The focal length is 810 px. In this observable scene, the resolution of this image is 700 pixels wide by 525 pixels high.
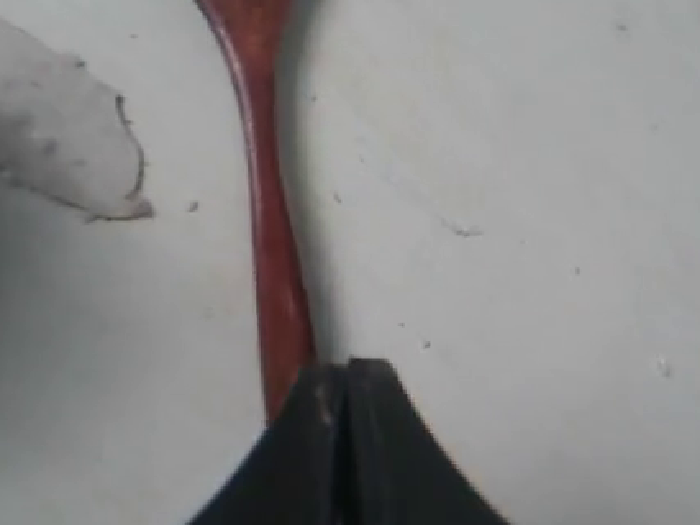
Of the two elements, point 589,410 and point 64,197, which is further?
point 589,410

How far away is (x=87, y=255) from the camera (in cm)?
18.6

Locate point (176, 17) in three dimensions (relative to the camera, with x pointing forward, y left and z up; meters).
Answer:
(0.192, 0.042, 0.059)

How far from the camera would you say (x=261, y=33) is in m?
0.186

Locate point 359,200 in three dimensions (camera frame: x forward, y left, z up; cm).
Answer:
(20.0, -0.2, 1.5)

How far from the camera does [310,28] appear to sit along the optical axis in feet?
0.653

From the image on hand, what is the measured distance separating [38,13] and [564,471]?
0.555 feet

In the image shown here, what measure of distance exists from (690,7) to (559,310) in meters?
0.094

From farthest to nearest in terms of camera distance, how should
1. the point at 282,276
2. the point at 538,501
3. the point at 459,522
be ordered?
the point at 538,501 > the point at 282,276 > the point at 459,522

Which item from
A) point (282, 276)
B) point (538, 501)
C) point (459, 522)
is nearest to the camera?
point (459, 522)

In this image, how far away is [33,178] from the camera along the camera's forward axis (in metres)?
0.183

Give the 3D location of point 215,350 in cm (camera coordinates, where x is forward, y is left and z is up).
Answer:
(19.2, 3.1, -2.0)

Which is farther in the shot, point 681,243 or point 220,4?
point 681,243

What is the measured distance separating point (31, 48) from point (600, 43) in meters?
0.145

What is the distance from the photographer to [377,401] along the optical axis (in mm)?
103

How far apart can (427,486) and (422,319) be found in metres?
0.119

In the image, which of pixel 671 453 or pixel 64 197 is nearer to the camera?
pixel 64 197

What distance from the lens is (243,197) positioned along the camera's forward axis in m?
0.194

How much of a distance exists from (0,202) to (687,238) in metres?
0.174

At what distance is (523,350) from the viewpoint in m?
0.208

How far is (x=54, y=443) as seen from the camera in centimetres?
18.4

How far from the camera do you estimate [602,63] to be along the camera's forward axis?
0.216 metres

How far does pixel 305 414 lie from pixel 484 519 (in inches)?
1.10
